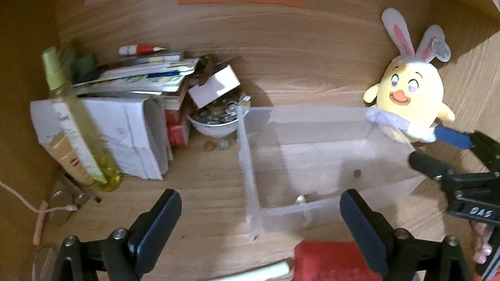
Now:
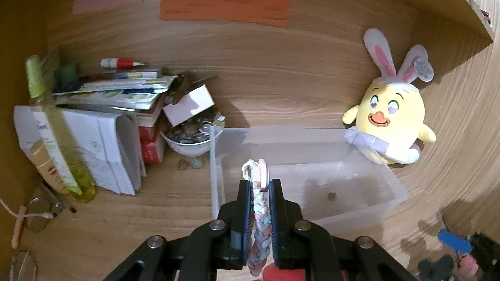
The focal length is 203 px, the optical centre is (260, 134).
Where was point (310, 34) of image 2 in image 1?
[330, 13]
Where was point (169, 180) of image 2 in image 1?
[196, 162]
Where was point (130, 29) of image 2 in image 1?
[147, 15]
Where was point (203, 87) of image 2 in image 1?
[228, 67]
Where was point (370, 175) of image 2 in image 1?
[392, 153]
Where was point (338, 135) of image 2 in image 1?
[360, 113]
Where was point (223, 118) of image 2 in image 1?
[248, 98]
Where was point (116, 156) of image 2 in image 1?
[143, 141]
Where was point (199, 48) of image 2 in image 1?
[221, 30]
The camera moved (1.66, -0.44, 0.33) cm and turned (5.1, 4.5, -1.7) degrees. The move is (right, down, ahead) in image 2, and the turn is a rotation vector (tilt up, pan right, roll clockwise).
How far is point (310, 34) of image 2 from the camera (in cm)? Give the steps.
In image 1: (330, 13)
Lens distortion: too large to triangulate
Depth by eye ≈ 32.7 cm
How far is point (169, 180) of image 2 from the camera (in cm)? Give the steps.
In image 1: (196, 162)
Lens distortion: too large to triangulate
Depth by eye ≈ 28.5 cm
